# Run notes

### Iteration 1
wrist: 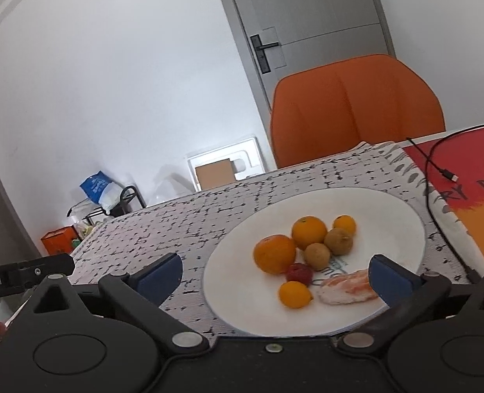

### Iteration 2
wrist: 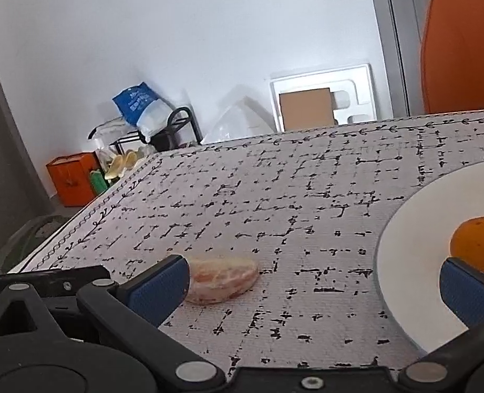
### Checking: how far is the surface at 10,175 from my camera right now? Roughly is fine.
2401 mm.

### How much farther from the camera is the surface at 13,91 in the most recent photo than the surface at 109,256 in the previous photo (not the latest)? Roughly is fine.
1966 mm.

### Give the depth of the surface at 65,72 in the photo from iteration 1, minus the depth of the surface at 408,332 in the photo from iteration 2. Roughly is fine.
1528 mm.

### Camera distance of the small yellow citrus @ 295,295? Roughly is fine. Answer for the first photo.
224 mm.

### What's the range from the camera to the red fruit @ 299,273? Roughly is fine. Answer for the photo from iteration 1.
241 mm.

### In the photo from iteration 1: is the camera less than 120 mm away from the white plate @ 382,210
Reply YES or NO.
NO.

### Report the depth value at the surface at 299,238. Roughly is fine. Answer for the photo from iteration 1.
279 mm.

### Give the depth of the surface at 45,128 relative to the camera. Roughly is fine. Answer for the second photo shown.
2489 mm.

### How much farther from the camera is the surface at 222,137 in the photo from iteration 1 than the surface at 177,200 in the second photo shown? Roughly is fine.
1313 mm.

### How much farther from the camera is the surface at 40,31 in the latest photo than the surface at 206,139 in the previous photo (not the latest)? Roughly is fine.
307 mm.

